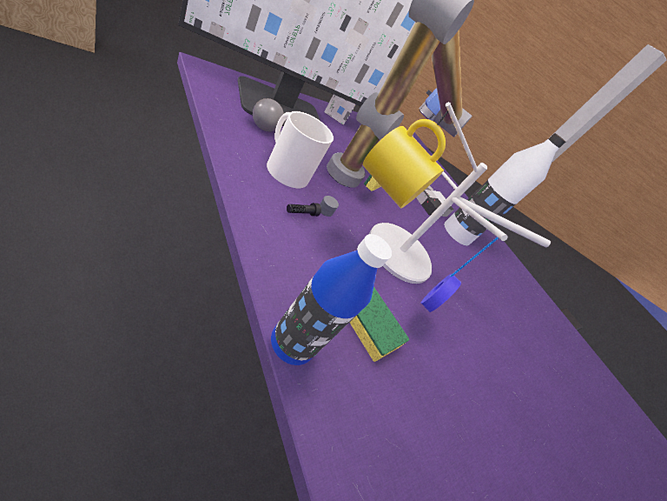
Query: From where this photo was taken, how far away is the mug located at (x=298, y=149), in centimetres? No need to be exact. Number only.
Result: 59
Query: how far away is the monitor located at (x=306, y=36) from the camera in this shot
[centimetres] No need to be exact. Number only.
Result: 72
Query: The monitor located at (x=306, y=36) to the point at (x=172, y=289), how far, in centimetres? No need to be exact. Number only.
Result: 84
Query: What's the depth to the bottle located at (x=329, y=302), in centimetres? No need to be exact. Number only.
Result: 32
